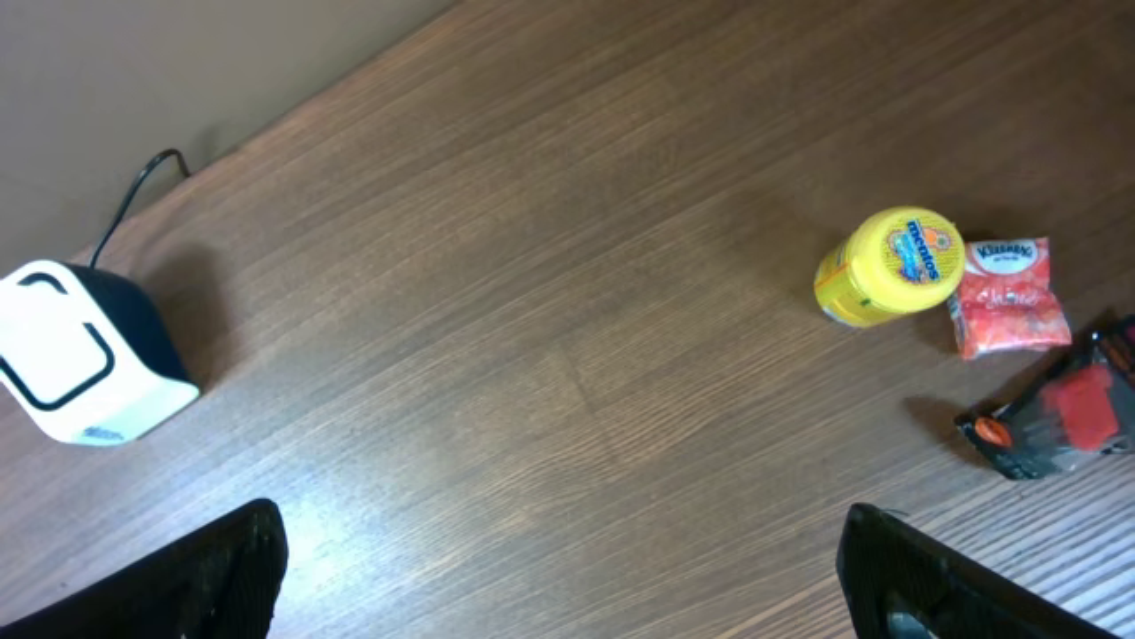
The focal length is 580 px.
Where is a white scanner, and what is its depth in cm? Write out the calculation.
Pixel: (93, 371)
Opposite edges: (35, 261), (128, 440)
Span in pixels = √((128 - 35)² + (440 - 261)²) = 202 px
Actual span ≈ 14.5 cm
Depth = focal length · actual span / span in pixels = 580 · 14.5 / 202 = 41.6 cm
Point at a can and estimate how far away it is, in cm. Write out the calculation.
Pixel: (889, 274)
Opposite edges: (872, 216), (903, 314)
Span in pixels = √((903 - 872)² + (314 - 216)²) = 103 px
Actual span ≈ 5.6 cm
Depth = focal length · actual span / span in pixels = 580 · 5.6 / 103 = 31.5 cm
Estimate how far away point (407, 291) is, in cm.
44.4
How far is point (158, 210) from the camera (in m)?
0.490
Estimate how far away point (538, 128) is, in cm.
44.9
